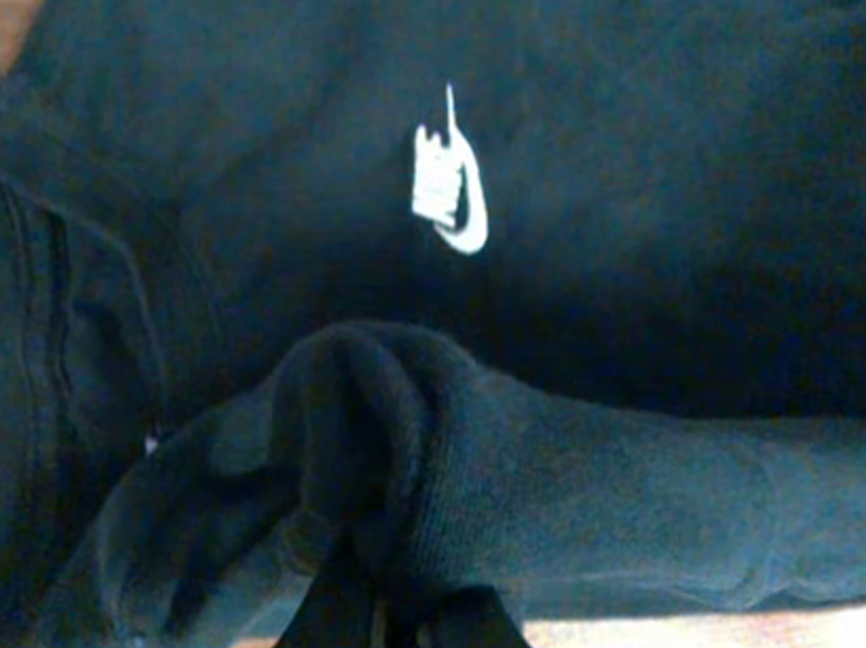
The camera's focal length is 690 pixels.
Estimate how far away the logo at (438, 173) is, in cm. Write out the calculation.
Real size ~ 2.0 cm
Edges: (415, 178), (477, 166)
Size in the image = sqrt((477 - 415)**2 + (178 - 166)**2) = 63 px
Depth = focal length * real size / size in the image = 690 * 2.0 / 63 = 21.9 cm
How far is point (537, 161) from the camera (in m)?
0.220
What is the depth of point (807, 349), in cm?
23.0
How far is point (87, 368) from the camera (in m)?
0.185
